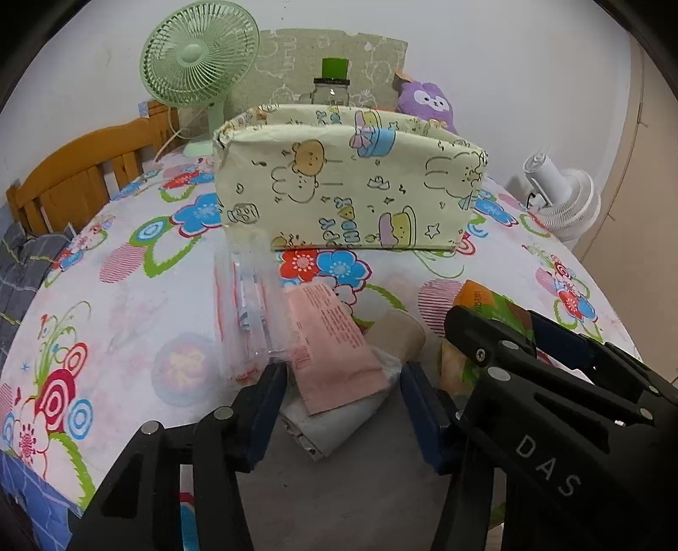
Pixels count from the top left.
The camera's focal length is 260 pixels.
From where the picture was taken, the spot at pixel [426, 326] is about 0.159 meters away.
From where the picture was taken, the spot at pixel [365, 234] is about 0.191 meters away.
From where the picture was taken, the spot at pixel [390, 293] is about 0.176 meters away.
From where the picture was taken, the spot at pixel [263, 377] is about 0.099 meters away.
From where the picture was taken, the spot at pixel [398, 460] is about 0.102 meters away.
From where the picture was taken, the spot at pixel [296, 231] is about 0.180 meters away.
